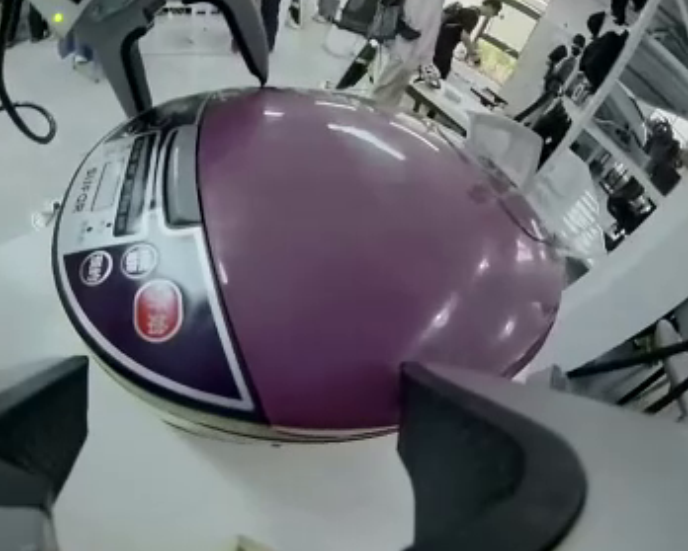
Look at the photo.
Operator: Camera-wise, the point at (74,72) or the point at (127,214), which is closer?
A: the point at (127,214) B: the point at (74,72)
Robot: A: the point at (127,214)
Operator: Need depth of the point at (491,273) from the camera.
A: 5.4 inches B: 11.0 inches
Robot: A: 5.4 inches
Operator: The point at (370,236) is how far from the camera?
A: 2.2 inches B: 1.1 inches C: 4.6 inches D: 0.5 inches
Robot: C: 4.6 inches
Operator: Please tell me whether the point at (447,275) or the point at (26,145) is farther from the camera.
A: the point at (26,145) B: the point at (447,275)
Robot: A: the point at (26,145)
